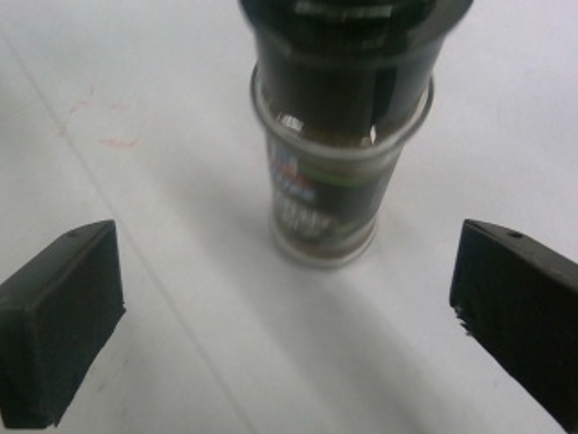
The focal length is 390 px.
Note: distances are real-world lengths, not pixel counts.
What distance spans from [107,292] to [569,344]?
0.09 metres

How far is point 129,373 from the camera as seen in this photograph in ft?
0.45

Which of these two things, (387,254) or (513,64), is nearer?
(387,254)

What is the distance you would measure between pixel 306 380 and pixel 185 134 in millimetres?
121

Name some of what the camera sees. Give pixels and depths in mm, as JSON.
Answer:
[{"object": "jar", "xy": [333, 147], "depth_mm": 86}]

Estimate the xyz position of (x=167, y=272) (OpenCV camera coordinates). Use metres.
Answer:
(-0.049, 0.022, 0.154)

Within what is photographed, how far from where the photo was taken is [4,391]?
57 millimetres

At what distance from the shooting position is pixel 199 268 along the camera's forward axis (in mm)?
155

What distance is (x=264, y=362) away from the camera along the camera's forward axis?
0.14 m

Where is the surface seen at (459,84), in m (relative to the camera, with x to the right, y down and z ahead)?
(0.081, -0.063, 0.195)

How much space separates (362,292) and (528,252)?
0.246ft

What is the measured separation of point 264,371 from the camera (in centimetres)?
13.8

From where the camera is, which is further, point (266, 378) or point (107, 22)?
point (107, 22)

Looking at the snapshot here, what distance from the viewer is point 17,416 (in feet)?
0.19

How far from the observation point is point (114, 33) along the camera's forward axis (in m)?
0.22

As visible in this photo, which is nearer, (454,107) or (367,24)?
(367,24)

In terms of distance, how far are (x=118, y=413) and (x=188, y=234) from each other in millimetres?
71

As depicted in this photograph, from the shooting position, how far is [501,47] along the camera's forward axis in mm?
205
